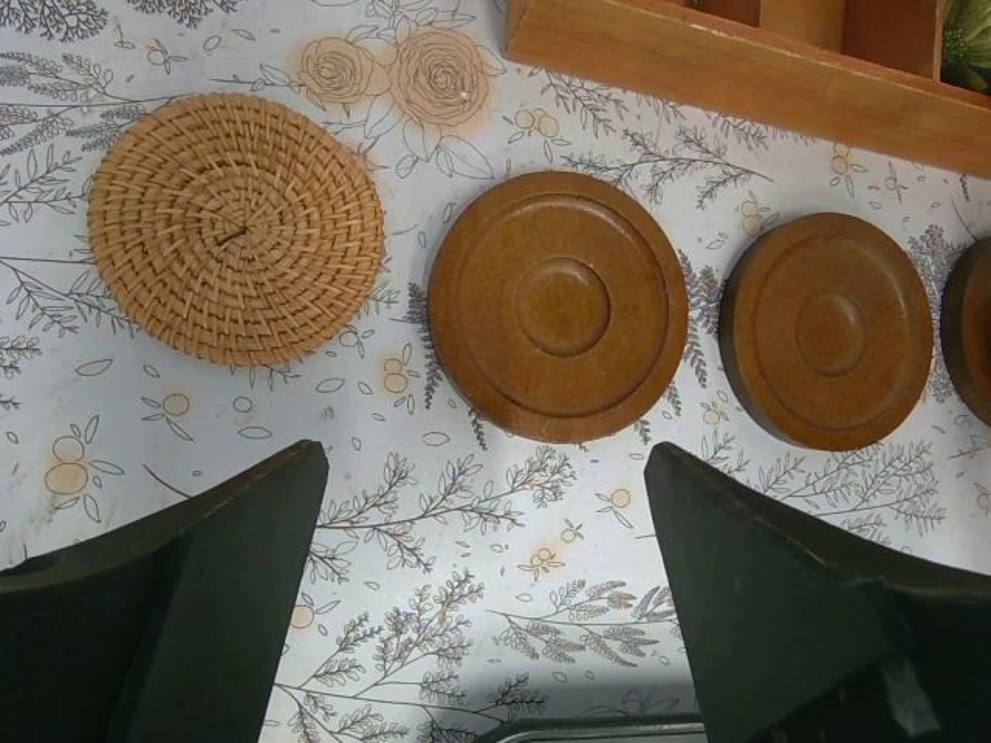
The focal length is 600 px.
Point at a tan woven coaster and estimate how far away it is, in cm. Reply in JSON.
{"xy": [236, 217], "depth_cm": 21.4}
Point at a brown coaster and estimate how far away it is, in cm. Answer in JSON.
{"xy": [559, 305], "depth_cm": 24.4}
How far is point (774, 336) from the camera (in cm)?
26.6
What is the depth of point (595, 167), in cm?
25.7
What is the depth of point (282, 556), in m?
0.121
